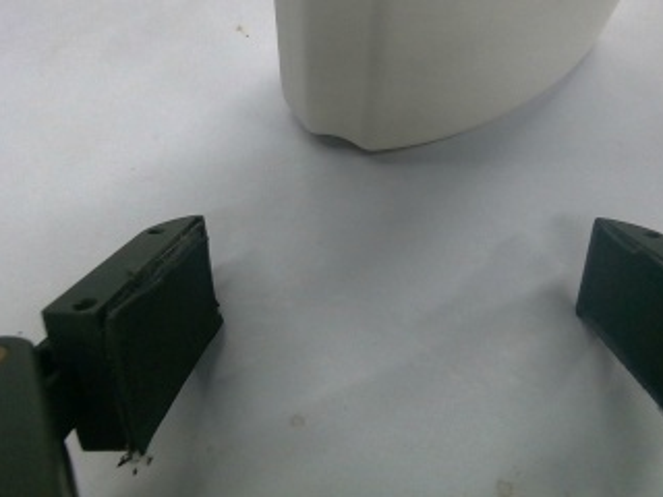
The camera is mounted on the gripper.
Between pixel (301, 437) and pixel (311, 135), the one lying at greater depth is pixel (311, 135).
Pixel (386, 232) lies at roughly 11.1cm from the camera.
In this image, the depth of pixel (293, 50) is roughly 10.1cm.
